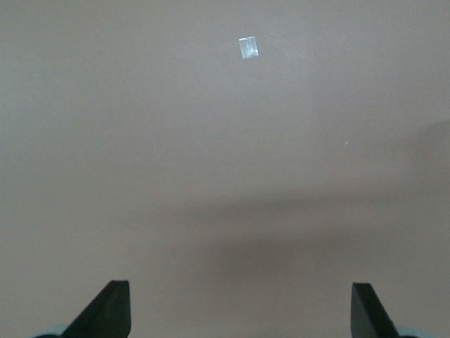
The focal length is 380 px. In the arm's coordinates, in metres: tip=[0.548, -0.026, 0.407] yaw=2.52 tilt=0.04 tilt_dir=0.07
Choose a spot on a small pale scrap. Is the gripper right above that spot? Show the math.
Small pale scrap: at (248, 44)
Spot straight below the gripper: (268, 158)
Gap right in the image ≈ -0.025 m
Gap up in the image ≈ 0.167 m
Image right, in the arm's axes = (cos(yaw), sin(yaw)) = (cos(2.52), sin(2.52)) = (-0.813, 0.582)
Image up, in the arm's axes = (-sin(yaw), cos(yaw)) = (-0.582, -0.813)
Move = gap right × image right + gap up × image up = -0.025 × (-0.813, 0.582) + 0.167 × (-0.582, -0.813) = (-0.077, -0.150) m
Goal = tip + move = (0.548, -0.026) + (-0.077, -0.150) = (0.471, -0.176) m
Length of the move = √((-0.077)² + (-0.150)²) = 0.169 m
Lined up (within 0.02 m)? 0.169 ≥ 0.02, so no
